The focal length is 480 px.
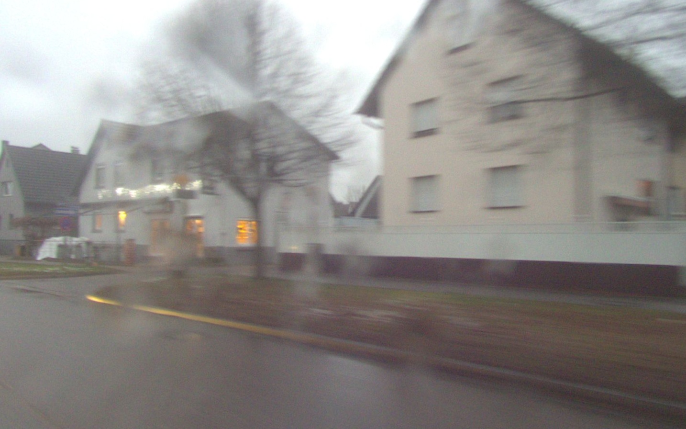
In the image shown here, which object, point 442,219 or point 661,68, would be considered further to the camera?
point 442,219

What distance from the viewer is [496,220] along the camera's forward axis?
13692 mm

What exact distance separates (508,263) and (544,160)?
345cm

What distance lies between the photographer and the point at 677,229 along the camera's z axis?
36.5ft

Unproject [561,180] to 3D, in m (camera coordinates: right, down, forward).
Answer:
(6.43, -0.97, 14.14)

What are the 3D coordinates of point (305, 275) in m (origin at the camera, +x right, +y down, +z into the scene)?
(-0.97, 1.56, 12.48)

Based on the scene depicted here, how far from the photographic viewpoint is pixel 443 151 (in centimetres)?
1724

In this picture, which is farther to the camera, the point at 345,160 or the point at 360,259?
the point at 360,259

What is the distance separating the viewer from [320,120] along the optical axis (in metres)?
14.2

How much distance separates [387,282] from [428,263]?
14.2 ft

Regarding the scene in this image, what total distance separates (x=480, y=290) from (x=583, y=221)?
15.4 feet

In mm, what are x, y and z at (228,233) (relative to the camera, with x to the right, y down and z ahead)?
(-5920, 941, 24540)

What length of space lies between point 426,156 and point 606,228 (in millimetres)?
7172

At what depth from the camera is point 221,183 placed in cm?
2468

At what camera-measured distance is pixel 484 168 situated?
52.5ft

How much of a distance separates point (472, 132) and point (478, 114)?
24.3 inches

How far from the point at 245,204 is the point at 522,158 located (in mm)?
14893

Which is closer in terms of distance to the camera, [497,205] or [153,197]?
[497,205]

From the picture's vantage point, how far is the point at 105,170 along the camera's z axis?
31.1 m

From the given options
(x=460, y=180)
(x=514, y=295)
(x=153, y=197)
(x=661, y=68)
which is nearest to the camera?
(x=661, y=68)

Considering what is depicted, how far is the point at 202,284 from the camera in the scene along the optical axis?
1068 cm

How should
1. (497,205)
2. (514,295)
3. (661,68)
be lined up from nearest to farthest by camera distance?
(661,68) < (514,295) < (497,205)

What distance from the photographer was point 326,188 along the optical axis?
29.5 metres
